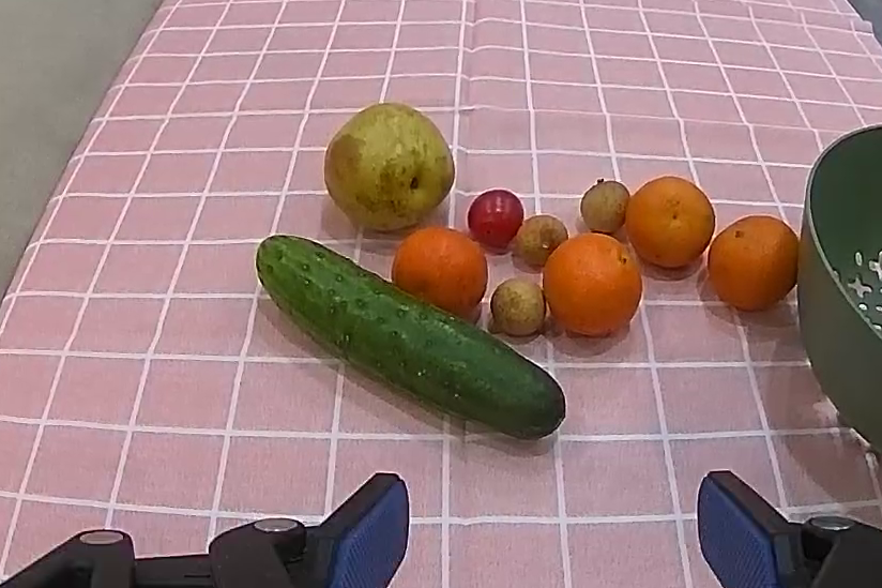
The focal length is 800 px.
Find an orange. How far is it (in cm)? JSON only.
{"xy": [591, 283], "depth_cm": 34.4}
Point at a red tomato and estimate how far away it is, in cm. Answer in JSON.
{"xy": [496, 215], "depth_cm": 39.2}
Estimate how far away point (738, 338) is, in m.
0.38
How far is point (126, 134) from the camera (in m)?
0.45
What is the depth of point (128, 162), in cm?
42.9
